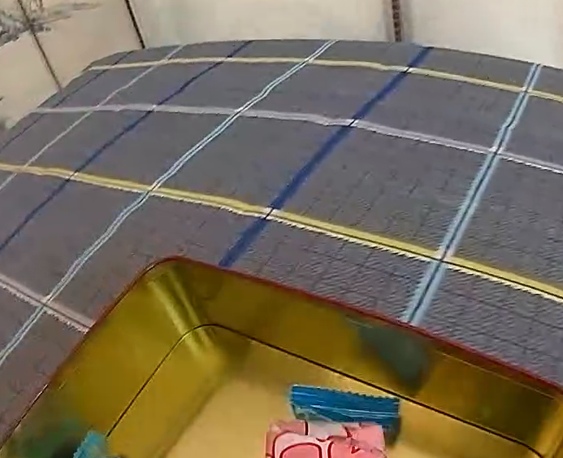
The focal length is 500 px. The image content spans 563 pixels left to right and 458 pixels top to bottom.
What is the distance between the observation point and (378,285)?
0.236 m

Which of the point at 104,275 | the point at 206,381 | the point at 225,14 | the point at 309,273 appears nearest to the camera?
the point at 206,381

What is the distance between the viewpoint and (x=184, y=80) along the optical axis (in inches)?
20.14

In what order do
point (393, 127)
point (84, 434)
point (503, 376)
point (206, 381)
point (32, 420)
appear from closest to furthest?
point (503, 376), point (32, 420), point (84, 434), point (206, 381), point (393, 127)

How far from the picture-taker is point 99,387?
0.627 feet

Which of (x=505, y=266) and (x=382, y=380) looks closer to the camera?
(x=382, y=380)

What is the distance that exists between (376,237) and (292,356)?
0.280ft

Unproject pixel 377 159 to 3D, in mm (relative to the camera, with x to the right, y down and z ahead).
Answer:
(60, -47, 319)

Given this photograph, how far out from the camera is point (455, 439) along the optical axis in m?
0.167

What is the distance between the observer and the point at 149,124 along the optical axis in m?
0.441

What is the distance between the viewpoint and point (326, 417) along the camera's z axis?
175 mm

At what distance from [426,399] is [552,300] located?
0.277 feet

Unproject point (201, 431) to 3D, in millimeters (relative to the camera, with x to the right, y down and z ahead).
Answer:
(-34, 83, 194)

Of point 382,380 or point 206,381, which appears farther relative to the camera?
point 206,381

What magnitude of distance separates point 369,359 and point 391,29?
576 millimetres

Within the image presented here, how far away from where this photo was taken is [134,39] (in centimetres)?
90.1

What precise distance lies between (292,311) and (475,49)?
0.545 m

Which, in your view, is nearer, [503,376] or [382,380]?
[503,376]

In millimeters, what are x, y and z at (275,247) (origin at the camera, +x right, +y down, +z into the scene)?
(-3, 10, 273)

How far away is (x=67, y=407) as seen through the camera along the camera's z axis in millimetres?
177

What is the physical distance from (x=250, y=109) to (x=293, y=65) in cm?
9.1

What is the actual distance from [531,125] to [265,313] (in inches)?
9.86

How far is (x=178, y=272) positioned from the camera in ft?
0.677
